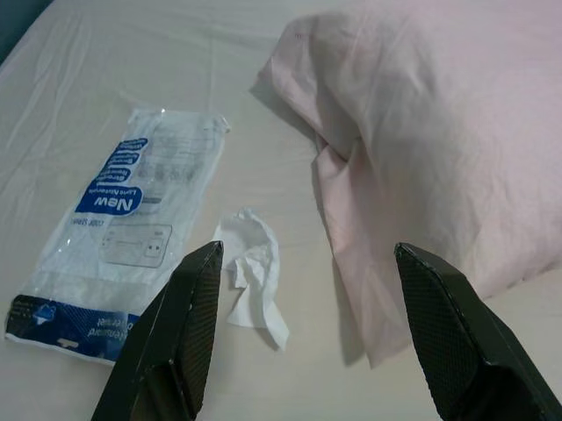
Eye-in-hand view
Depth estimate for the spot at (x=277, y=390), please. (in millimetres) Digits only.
320
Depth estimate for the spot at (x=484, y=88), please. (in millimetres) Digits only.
300
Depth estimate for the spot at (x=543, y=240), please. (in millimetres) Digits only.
261
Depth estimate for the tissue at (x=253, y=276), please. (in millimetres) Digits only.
339
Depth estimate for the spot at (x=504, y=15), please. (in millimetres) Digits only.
354
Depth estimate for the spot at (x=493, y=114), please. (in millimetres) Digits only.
286
